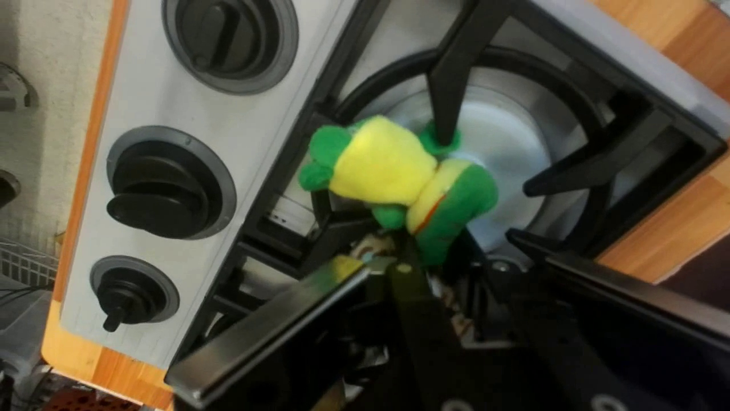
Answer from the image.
The camera's distance to the burner grate near [447, 95] comes out to 13.8 cm.
The nearer to the camera, of the toy stove near [154, 96] and the spot at pixel [629, 78], is the spot at pixel [629, 78].
The spot at pixel [78, 190] lies at roughly 21.2 cm from the camera.
Ranking the spot at pixel [430, 330] and the spot at pixel [167, 256] by depth, the farther comes out as the spot at pixel [167, 256].
Taking depth into account, the spot at pixel [629, 78] and the toy stove near [154, 96] are 17.3 cm apart.
